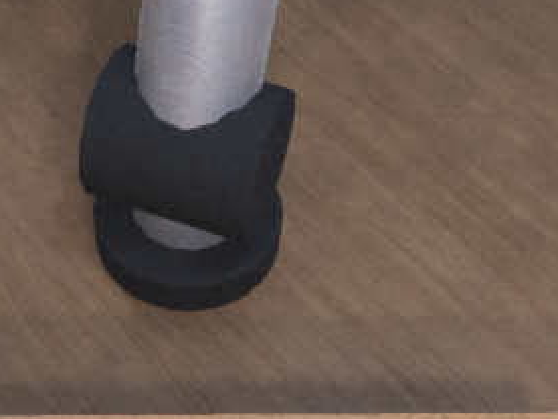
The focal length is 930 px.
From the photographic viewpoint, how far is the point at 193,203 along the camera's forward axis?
0.534 metres

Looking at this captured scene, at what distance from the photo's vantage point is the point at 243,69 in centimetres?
51.2

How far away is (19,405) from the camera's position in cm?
54.9

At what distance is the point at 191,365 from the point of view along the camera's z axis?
0.578m

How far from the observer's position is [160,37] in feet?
1.647

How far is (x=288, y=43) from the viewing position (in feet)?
2.540

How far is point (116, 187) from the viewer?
1.782 ft

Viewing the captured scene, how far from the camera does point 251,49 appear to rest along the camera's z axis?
50.8 centimetres

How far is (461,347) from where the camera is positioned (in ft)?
1.986
